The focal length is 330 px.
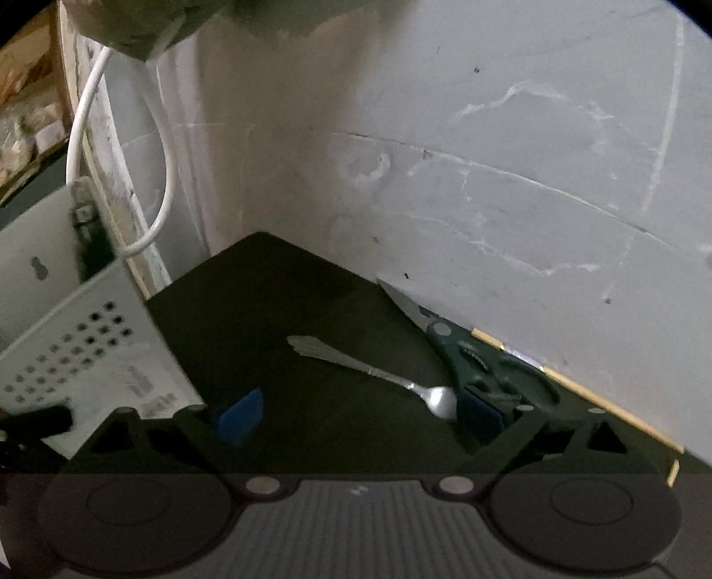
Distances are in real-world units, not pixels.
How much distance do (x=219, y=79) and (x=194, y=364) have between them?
312mm

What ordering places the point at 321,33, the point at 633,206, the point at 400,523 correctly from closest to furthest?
the point at 400,523 → the point at 633,206 → the point at 321,33

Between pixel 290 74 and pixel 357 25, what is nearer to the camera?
pixel 357 25

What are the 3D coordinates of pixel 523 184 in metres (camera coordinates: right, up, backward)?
(0.100, 0.075, -0.173)

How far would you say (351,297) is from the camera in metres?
0.31

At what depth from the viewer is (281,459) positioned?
0.640 ft

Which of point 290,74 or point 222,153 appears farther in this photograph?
point 222,153

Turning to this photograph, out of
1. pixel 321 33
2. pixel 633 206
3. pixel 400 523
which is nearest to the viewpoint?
pixel 400 523

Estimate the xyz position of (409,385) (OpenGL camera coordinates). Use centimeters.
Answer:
(3.6, -5.7, -23.5)

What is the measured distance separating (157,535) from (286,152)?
322 millimetres

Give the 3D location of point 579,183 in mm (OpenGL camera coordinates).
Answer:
(126, 71, -149)

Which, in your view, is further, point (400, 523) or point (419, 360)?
point (419, 360)

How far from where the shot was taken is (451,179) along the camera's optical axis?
205mm

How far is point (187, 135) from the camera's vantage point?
0.40m

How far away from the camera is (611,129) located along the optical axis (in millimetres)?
117

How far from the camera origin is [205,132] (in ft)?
1.20

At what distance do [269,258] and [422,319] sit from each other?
0.18m

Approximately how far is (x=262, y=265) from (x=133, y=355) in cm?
21.5

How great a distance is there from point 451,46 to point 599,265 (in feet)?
0.53

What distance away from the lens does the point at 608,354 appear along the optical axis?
0.19 metres

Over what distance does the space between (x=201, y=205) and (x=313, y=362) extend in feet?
1.32

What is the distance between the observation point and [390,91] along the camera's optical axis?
7.50 inches

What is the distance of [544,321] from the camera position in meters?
0.22
